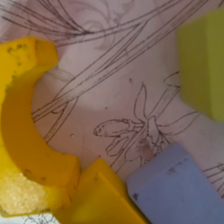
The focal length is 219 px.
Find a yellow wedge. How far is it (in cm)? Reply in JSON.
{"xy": [118, 223], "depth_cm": 9.5}
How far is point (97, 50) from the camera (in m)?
0.094
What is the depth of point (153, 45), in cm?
9.1
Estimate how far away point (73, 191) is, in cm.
8.6
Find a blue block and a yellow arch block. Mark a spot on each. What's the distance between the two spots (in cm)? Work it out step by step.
Blue block: at (196, 219), depth ~ 9.1 cm
Yellow arch block: at (14, 128), depth ~ 8.4 cm
Difference in the image plane ~ 8.1 cm
Depth difference = 9.1 - 8.4 = 0.7 cm
Distance = sqrt(difference in the image plane**2 + depth difference**2) = sqrt(8.1**2 + 0.7**2) = 8.1 cm
